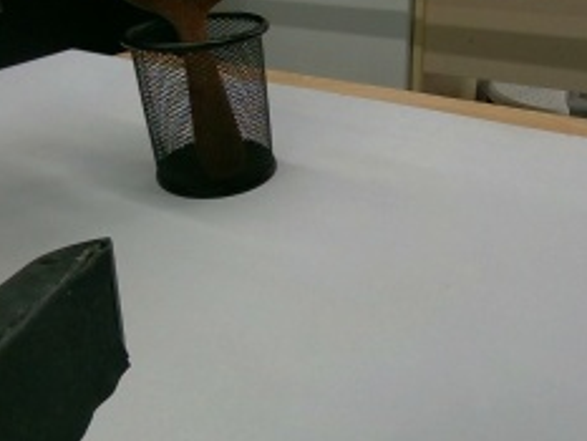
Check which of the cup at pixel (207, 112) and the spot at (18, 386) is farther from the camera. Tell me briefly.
The cup at pixel (207, 112) lies farther out.
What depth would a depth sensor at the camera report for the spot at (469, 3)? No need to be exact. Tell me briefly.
That's 139 cm.
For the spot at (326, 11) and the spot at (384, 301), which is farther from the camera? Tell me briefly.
I think the spot at (326, 11).
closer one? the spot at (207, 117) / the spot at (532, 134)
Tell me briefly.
The spot at (207, 117) is closer to the camera.
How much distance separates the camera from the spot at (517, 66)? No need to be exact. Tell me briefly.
It's 141 cm away.
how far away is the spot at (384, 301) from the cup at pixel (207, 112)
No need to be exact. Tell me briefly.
About 16 cm, straight-line.
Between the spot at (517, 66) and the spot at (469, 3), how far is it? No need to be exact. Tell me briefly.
Close to 21 cm.
